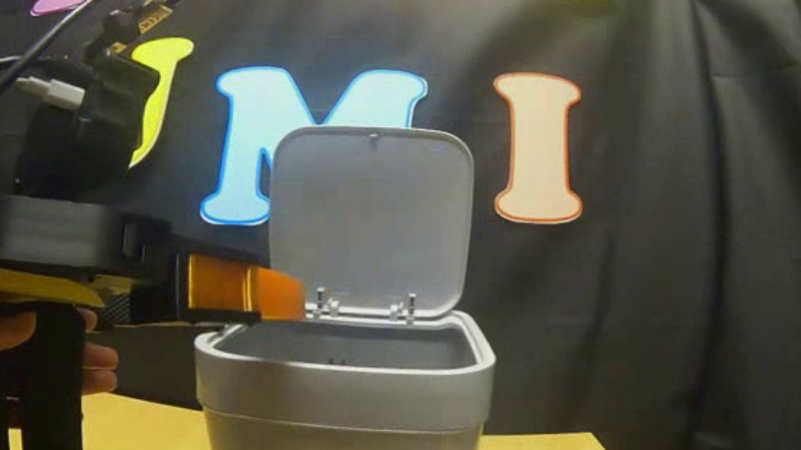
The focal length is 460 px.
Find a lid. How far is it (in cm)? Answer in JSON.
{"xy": [367, 184], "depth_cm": 42.7}
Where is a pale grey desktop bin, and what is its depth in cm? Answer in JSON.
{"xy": [348, 387], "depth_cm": 25.6}
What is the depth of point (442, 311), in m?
0.46
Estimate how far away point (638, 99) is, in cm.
74.0
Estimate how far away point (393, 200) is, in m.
0.43
